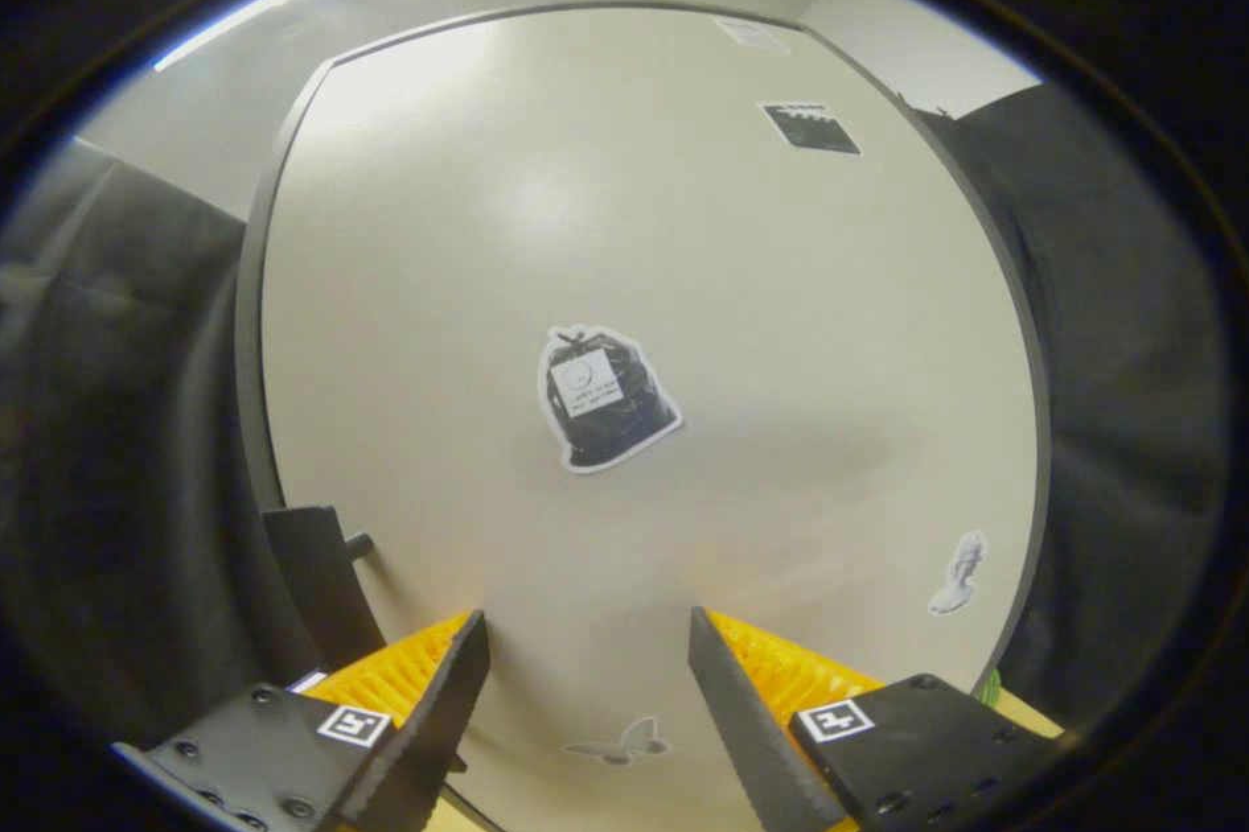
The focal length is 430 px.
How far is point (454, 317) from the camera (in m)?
0.131
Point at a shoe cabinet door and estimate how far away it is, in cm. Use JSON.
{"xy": [656, 281], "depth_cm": 12.7}
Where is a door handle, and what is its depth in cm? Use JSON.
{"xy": [321, 583], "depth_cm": 9.8}
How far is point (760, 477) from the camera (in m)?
0.129
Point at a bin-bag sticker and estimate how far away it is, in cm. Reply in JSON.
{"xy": [605, 396], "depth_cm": 12.9}
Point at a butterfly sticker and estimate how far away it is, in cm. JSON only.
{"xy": [623, 753], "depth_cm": 13.8}
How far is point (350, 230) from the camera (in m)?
0.132
